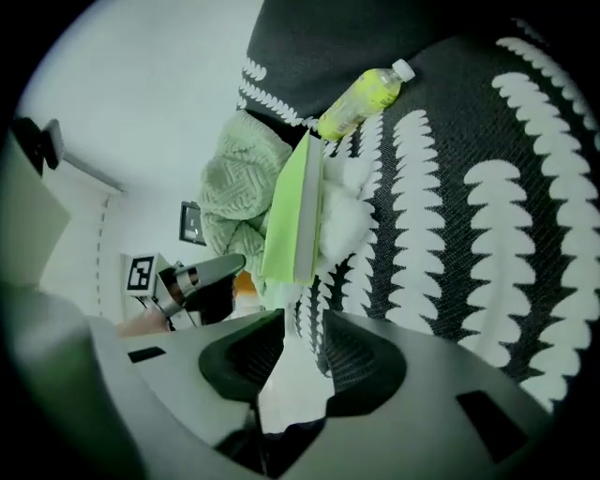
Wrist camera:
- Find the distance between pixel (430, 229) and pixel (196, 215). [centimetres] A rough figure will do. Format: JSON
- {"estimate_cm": 141}
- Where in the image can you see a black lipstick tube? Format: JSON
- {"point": null}
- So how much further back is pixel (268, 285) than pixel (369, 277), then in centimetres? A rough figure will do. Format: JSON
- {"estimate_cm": 26}
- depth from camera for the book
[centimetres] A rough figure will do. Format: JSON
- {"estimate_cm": 18}
